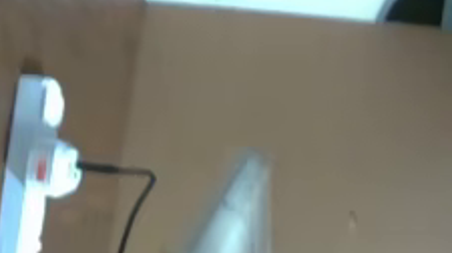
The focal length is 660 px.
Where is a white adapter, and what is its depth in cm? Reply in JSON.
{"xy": [43, 169], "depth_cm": 57.6}
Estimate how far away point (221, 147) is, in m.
1.00
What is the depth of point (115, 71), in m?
0.92
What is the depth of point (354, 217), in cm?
95.9
